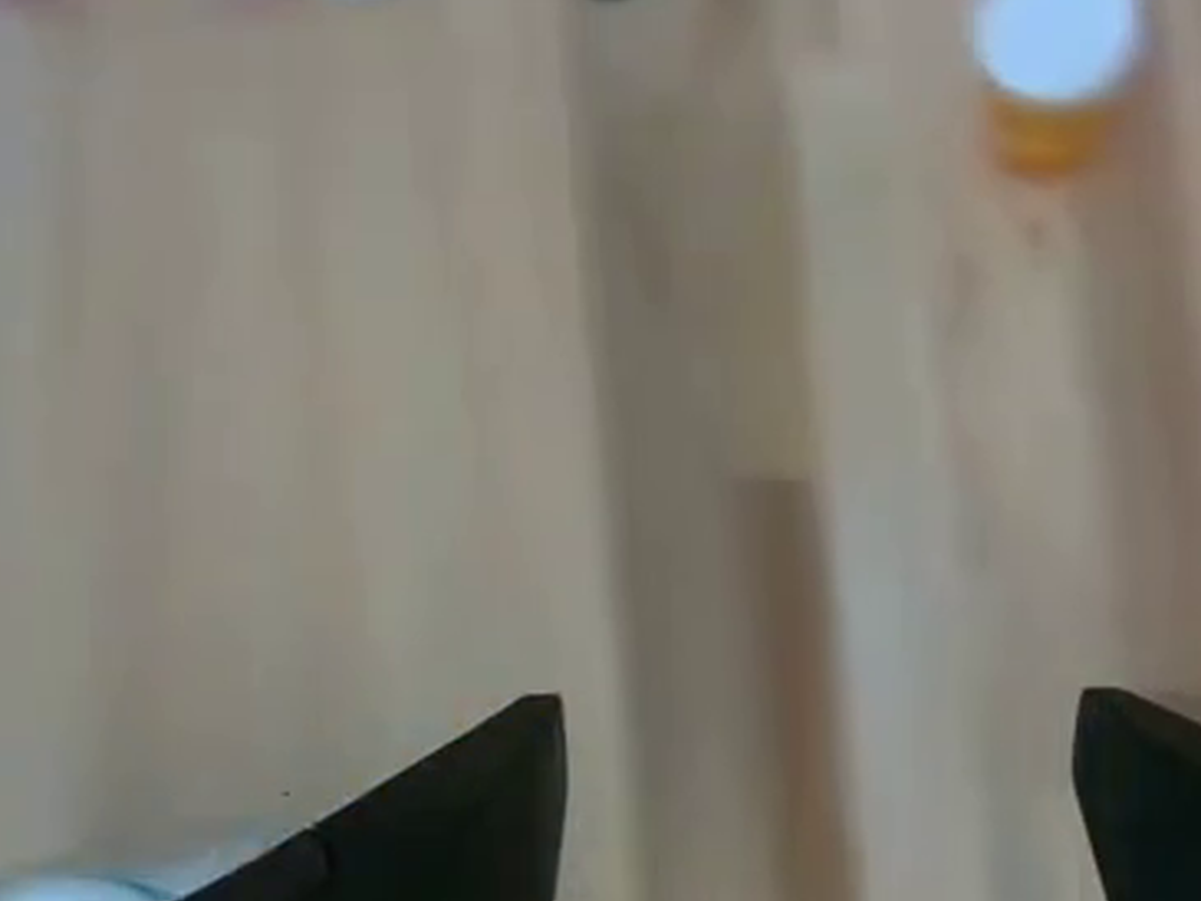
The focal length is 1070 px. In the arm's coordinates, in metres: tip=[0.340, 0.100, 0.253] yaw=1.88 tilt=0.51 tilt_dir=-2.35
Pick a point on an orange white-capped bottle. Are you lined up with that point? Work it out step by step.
Orange white-capped bottle: pixel (1057, 8)
Where the gripper would land: (946, 685)
Error right in the image ≈ 0.040 m
Error up in the image ≈ 0.192 m
Image right, in the arm's axes = (cos(yaw), sin(yaw)) = (cos(1.88), sin(1.88)) = (-0.304, 0.953)
Image up, in the arm's axes = (-sin(yaw), cos(yaw)) = (-0.953, -0.304)
Move = error right × image right + error up × image up = 0.040 × (-0.304, 0.953) + 0.192 × (-0.953, -0.304) = (-0.195, -0.020) m
New position = tip + move = (0.340, 0.100) + (-0.195, -0.020) = (0.145, 0.080) m
Distance to move = √((-0.195)² + (-0.020)²) = 0.196 m
Lined up (within 0.02 m)? 0.196 ≥ 0.02, so no
